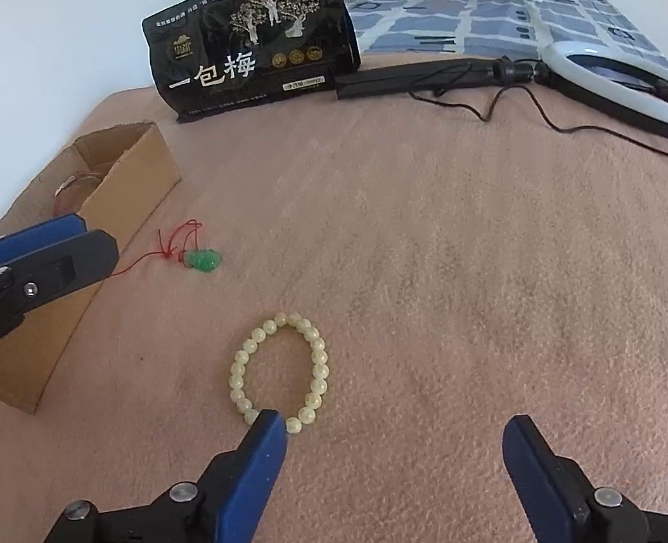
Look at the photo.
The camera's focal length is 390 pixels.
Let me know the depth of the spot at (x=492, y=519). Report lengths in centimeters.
12.5

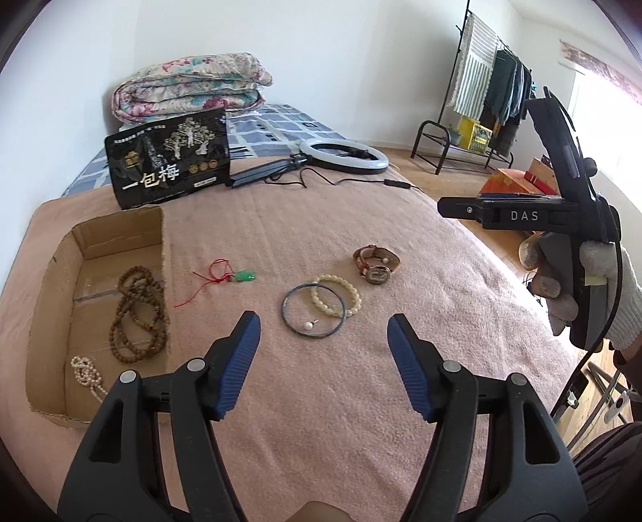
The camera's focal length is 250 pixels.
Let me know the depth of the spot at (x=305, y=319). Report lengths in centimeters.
26.2

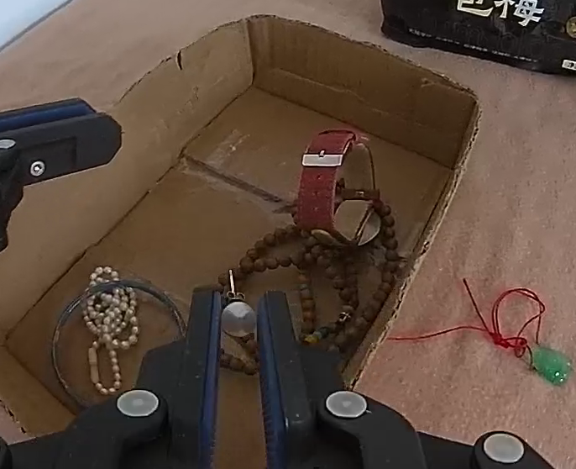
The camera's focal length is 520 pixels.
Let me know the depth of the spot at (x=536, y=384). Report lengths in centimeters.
23.5

